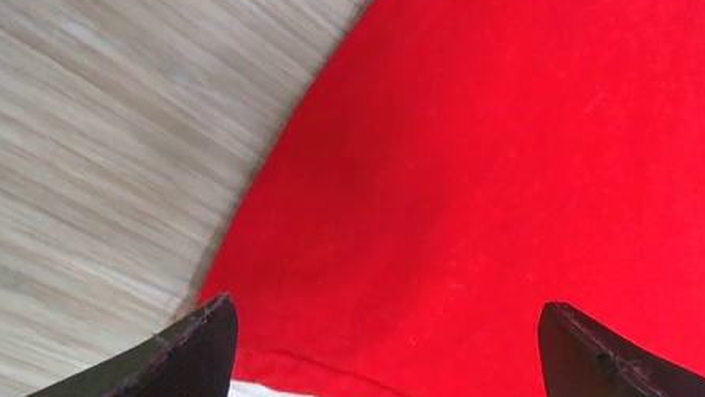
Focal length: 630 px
**Question:** For alignment with the red cloth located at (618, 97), would you move the gripper left or right?
**Answer:** Right.

**Question:** depth from camera for the red cloth
(Unit: centimeters)
**Answer:** 22.2 cm.

